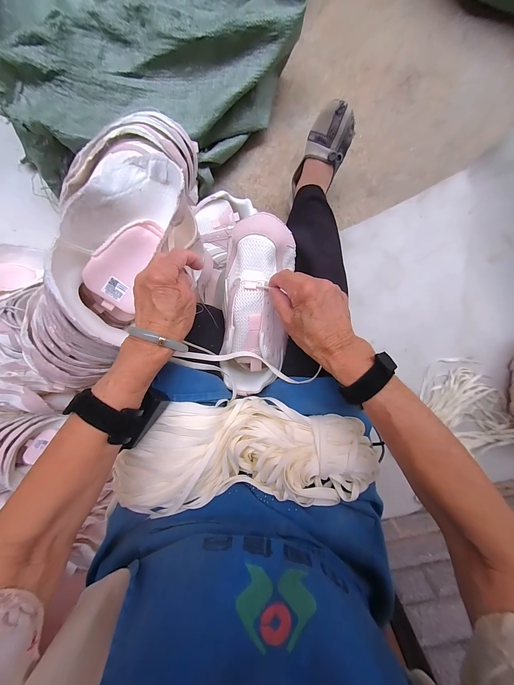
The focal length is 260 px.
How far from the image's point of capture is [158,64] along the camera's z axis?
0.53 metres

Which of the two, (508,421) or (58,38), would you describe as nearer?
(58,38)

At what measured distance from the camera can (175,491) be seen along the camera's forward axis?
12.56 inches

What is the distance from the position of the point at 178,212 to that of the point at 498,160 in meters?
0.76

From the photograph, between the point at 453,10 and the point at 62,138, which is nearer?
the point at 62,138

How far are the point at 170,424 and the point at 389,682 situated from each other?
27.9 cm

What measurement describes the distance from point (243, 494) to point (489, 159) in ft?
2.90

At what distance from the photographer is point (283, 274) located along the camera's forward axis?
293 mm

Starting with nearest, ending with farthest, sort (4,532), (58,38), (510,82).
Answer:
(4,532)
(58,38)
(510,82)

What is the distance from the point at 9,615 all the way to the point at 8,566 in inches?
1.35

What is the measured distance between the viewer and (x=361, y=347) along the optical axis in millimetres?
270

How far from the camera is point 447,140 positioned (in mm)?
634

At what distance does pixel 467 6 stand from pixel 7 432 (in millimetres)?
1517

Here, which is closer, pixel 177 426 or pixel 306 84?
pixel 177 426

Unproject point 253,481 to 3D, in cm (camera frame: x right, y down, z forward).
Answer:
(-0.5, 17.9, 33.8)

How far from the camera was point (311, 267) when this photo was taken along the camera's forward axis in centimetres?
42.0

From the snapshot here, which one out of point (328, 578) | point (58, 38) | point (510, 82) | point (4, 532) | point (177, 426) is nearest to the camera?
point (4, 532)

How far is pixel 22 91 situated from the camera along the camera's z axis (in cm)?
49.2

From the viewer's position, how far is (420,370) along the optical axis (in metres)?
0.69

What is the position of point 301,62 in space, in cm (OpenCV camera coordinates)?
(10.9, -68.5, 64.2)

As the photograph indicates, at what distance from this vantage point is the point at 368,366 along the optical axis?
0.842 ft

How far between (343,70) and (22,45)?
66.1cm

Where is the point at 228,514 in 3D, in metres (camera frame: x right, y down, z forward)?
(-0.036, 0.216, 0.329)
